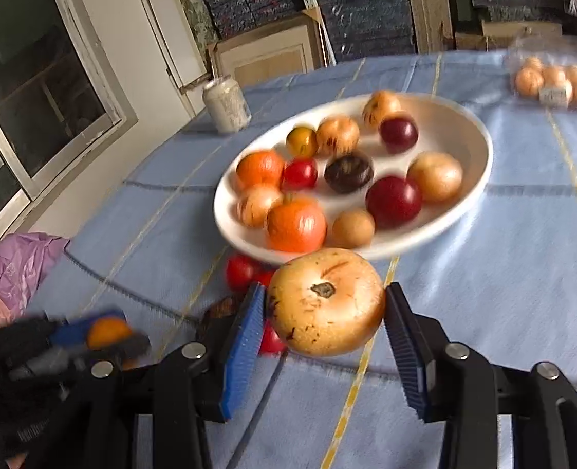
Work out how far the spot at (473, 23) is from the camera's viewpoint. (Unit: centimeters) 93 cm
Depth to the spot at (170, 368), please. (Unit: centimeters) 7 cm
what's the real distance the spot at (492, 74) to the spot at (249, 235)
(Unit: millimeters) 432 mm
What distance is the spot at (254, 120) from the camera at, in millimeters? 520 mm
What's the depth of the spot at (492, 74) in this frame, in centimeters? 36 cm
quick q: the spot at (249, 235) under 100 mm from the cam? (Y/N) N
